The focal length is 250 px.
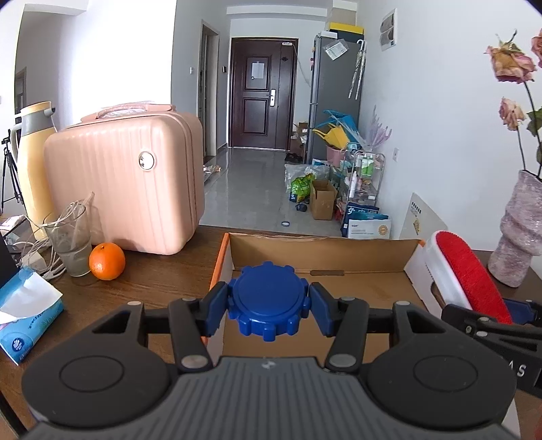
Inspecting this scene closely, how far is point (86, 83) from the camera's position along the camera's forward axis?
2.080 metres

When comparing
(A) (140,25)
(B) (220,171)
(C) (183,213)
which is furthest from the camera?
(B) (220,171)

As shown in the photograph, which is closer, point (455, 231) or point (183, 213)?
point (183, 213)

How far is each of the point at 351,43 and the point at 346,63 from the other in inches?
10.48

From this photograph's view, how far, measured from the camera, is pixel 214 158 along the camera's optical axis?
386.0 centimetres

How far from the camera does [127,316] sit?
3.24 inches

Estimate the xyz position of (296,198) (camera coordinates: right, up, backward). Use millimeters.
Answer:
(266, 268, -2486)

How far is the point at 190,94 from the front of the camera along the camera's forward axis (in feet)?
8.931

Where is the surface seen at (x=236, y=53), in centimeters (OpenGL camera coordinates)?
(-58.1, 306.1, -374.2)

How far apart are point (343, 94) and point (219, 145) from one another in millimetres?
2378

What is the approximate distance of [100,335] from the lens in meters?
0.062

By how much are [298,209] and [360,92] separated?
60.32 inches

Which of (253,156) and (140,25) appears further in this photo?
(253,156)

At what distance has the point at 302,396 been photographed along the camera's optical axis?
4.6cm

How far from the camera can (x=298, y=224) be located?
7.081 feet

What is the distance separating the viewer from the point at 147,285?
1.161 ft

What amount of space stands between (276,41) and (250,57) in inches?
21.94
